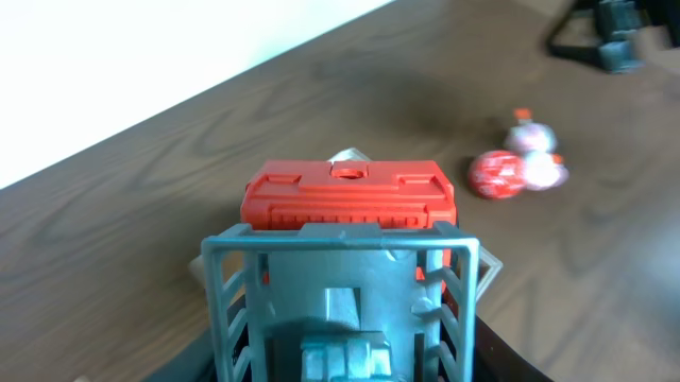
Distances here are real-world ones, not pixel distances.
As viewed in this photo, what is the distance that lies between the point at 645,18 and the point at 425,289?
0.926ft

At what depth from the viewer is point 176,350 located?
0.337 metres

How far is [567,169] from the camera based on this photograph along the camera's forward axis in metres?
0.514

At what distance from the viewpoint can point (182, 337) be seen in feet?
1.129

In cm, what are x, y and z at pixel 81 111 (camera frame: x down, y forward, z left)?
(-10.2, 43.6, 33.5)

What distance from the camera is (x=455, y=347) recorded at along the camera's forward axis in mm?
64

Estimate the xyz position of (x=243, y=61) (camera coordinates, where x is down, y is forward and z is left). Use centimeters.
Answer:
(-21.8, 57.4, 16.5)

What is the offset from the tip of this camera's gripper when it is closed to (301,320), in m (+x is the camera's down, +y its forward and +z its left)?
(-0.007, -0.025, 0.008)

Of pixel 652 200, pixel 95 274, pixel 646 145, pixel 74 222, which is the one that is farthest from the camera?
pixel 646 145

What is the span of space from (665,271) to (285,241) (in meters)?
0.560

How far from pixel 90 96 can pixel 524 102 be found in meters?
0.658

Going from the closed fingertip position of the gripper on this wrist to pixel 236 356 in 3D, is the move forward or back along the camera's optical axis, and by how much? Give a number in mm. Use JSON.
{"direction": "back", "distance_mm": 22}

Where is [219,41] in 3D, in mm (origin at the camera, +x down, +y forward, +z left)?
(-225, 516, 186)

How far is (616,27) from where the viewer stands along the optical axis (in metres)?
0.230

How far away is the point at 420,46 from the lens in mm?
675

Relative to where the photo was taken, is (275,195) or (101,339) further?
(101,339)

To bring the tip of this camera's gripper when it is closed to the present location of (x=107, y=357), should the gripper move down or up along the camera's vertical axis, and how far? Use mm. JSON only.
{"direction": "down", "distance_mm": 126}

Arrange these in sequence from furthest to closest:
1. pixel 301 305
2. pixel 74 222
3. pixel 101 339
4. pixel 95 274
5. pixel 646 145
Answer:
pixel 646 145 > pixel 74 222 > pixel 95 274 > pixel 101 339 > pixel 301 305

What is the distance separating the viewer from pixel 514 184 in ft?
1.408

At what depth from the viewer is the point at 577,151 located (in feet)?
1.767

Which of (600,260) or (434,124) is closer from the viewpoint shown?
(600,260)

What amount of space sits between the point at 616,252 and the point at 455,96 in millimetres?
329

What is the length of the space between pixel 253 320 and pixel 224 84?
566 mm

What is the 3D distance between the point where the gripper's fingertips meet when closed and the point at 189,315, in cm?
32.0

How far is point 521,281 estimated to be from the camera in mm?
405

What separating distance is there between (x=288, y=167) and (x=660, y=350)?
0.488m

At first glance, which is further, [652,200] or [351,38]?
[351,38]
